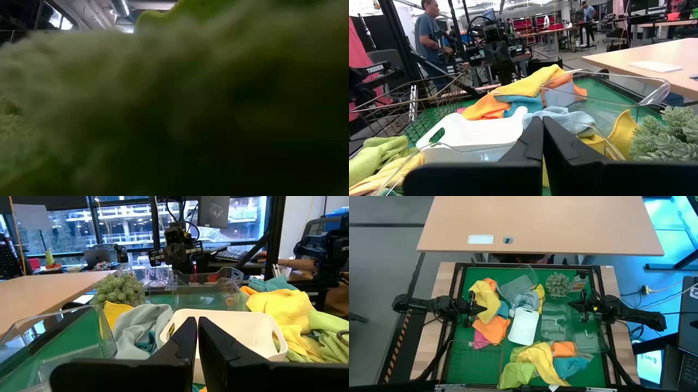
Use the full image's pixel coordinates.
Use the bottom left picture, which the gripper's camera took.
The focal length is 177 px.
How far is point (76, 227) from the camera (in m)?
3.260
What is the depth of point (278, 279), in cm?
49.2
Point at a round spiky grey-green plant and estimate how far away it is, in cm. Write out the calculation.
Location: (117, 289)
Opposite edges: (96, 291), (143, 289)
Apparent size = √((143 − 96)² + (291 − 289)²) = 47 px
Real size ≈ 12.5 cm
Distance = focal length × real size ÷ apparent size = 177 × 12.5 ÷ 47 = 47.1 cm
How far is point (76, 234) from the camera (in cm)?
329.9
